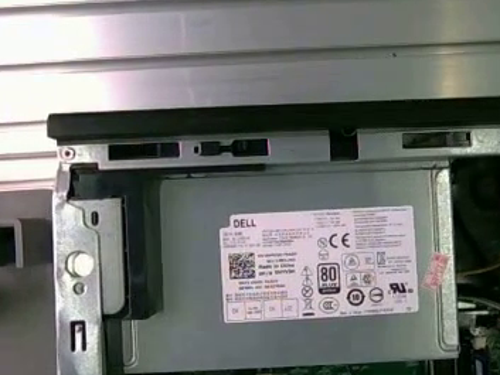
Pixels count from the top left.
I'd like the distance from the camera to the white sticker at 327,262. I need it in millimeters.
Around 221 mm.
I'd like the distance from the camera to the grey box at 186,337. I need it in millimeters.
Around 219 mm.
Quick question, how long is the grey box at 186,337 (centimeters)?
Around 11.4 cm.
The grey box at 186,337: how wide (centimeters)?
Around 7.6 cm.
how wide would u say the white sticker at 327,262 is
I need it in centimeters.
Around 4.2 cm.
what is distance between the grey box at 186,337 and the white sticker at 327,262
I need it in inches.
Around 2.5 in.
